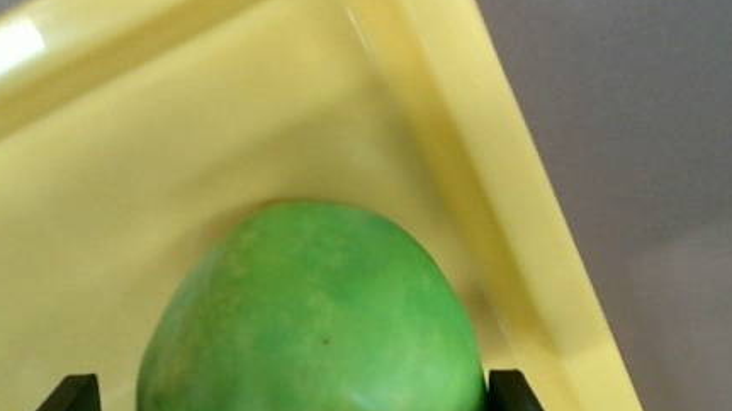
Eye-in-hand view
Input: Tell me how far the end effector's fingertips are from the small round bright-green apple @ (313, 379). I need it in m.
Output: 0.042 m
